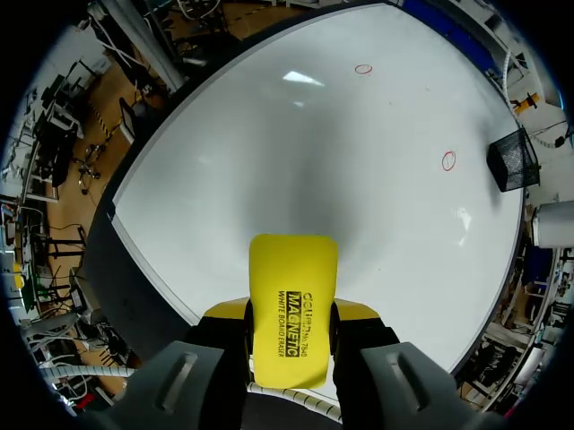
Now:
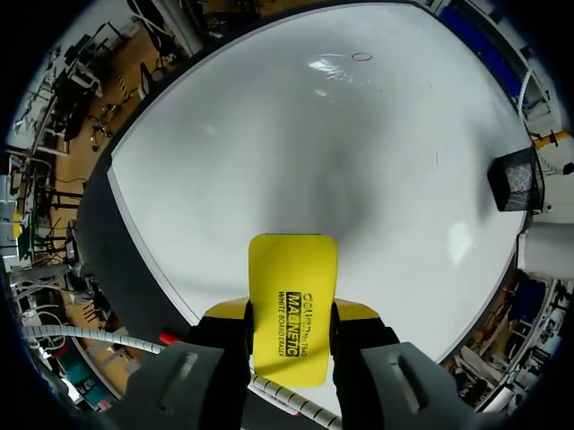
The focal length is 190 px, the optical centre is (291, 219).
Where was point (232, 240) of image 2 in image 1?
hidden
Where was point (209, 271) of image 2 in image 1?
hidden
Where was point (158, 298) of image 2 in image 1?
hidden
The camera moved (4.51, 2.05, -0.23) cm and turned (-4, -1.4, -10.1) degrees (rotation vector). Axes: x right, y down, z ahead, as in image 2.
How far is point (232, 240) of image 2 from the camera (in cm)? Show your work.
Same point in image 1: hidden, so can't triangulate
Depth ~ 17.4 cm
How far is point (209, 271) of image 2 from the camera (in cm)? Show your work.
Same point in image 1: hidden, so can't triangulate
Depth ~ 17.5 cm
